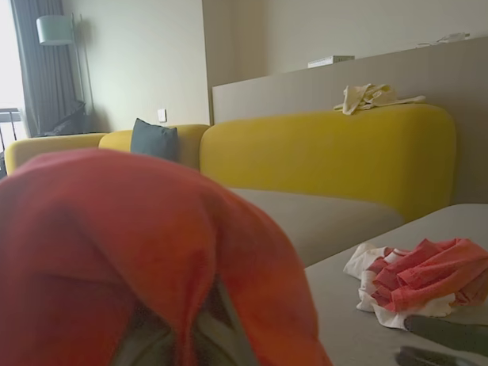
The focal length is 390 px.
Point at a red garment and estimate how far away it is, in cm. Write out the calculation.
Position in the image: (445, 268)
Edge pixels: (431, 242), (436, 298)
Size in the image = √((436 − 431)² + (298 − 242)²) = 56 px
Physical size ≈ 7.7 cm
Depth = focal length × physical size ÷ size in the image = 390 × 7.7 ÷ 56 = 53.6 cm
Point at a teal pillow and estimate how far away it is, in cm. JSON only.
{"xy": [153, 139], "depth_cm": 204.3}
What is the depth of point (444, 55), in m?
1.285
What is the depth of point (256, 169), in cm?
165.5
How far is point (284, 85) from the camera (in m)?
1.778
